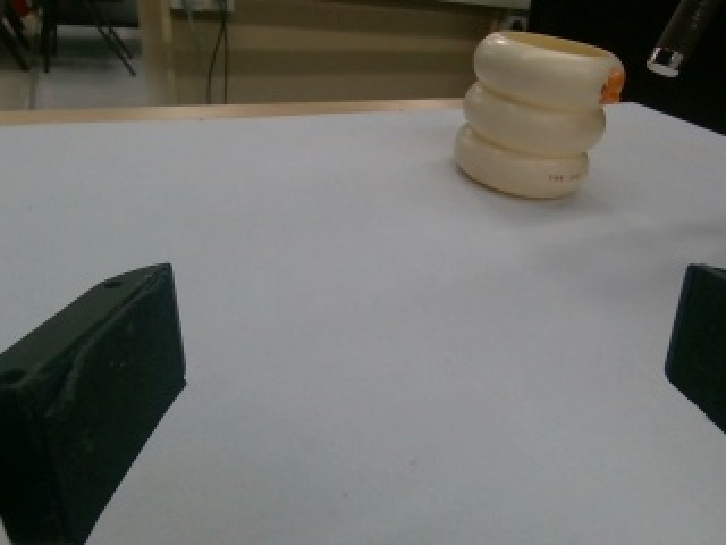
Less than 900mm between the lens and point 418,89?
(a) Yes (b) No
b
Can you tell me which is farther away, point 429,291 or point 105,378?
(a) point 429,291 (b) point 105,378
a
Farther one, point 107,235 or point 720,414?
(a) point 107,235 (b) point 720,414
a
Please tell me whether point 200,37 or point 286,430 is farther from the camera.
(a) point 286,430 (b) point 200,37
b
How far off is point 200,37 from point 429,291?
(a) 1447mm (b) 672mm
a
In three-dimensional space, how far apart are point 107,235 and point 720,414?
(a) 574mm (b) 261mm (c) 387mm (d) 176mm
b
